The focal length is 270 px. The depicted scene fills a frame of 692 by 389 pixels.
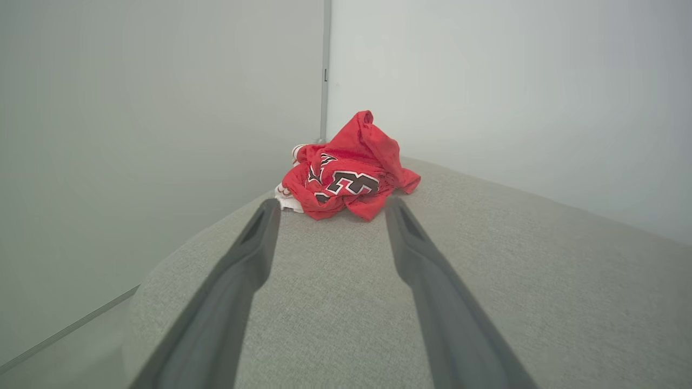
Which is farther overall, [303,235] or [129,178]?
[129,178]

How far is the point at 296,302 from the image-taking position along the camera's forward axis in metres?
0.248

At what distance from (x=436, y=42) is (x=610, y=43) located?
1.109ft

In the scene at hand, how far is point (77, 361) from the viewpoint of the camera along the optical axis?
1.380 ft

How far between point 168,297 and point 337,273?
0.175 meters

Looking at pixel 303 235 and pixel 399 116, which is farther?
pixel 399 116

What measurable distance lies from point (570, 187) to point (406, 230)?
2.350 ft

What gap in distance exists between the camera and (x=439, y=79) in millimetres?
666

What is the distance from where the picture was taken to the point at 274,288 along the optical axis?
0.857 feet

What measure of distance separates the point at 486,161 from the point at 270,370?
67.1cm

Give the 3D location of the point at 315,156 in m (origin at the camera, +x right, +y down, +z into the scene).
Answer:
(-0.041, -0.042, 0.382)

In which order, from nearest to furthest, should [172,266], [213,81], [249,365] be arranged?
1. [249,365]
2. [172,266]
3. [213,81]

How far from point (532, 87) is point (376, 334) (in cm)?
61.9

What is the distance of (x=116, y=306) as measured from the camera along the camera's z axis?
0.507m

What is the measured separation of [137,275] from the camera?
524 mm

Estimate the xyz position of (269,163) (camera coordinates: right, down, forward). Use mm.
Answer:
(-213, -61, 753)

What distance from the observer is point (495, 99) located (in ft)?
2.015

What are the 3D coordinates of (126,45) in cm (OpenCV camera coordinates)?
(-33.7, -21.6, 39.2)

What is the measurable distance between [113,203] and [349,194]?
16.91 inches

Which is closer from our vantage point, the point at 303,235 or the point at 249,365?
the point at 249,365

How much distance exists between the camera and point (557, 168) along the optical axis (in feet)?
1.953

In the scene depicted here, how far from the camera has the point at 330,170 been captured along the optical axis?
1.139 feet

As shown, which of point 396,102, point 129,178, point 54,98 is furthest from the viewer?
point 396,102
